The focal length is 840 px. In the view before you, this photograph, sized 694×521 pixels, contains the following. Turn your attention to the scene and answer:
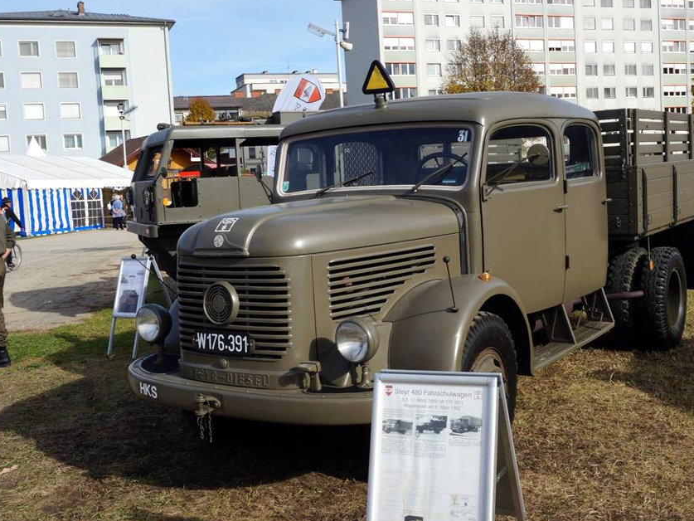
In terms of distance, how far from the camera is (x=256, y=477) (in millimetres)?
5147

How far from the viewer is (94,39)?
6221 centimetres

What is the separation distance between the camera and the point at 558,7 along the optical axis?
2913 inches

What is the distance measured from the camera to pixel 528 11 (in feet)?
241

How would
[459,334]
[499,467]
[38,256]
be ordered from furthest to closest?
[38,256] → [459,334] → [499,467]

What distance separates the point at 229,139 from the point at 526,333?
24.4 feet

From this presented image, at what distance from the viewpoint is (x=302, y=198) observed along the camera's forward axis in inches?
226

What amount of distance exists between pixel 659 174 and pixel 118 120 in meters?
59.1

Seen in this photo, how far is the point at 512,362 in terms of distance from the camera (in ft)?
16.0

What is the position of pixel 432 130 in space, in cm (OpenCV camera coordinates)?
(55, -84, 539)

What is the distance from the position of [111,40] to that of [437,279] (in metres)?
62.3

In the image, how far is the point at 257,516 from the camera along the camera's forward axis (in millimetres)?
4528

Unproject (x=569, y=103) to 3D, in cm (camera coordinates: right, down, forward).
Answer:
(170, -120, 637)

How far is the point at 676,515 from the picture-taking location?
4.09 m

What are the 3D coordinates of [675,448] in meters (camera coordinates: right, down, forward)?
(1.98, 1.13, 5.01)

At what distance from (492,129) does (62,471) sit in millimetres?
3558

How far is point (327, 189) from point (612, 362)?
3.18 metres

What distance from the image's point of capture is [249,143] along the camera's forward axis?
11.8m

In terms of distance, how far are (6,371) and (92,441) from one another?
10.4ft

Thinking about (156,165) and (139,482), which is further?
(156,165)

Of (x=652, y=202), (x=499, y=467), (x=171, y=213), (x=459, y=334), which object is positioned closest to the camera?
(x=499, y=467)

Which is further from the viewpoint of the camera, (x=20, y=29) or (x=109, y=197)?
(x=20, y=29)
